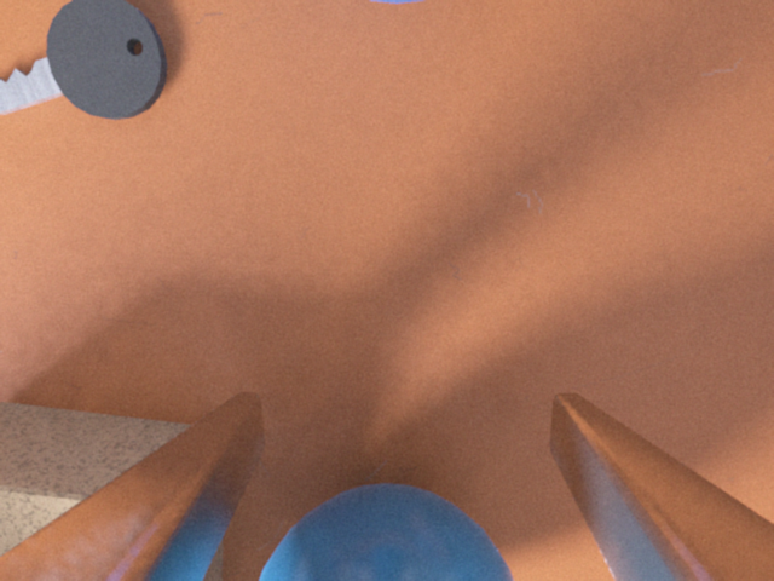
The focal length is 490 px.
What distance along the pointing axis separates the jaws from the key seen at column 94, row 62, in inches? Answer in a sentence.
In the pointing direction, the distance still to close between the jaws and the key seen at column 94, row 62 is 0.6 inches.
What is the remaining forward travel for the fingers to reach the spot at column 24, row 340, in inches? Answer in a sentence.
Projected onto the approach axis, the distance from the fingertips to the spot at column 24, row 340 comes to 0.6 inches.
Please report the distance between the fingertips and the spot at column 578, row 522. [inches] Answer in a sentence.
The distance separating the spot at column 578, row 522 from the fingertips is 2.7 inches.
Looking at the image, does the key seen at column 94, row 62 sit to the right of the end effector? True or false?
false
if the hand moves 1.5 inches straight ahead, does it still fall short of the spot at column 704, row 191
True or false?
false
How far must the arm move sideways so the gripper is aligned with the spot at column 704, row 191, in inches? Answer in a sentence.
The horizontal offset in the image from the tool tip to the spot at column 704, row 191 is 3.0 inches to the right.
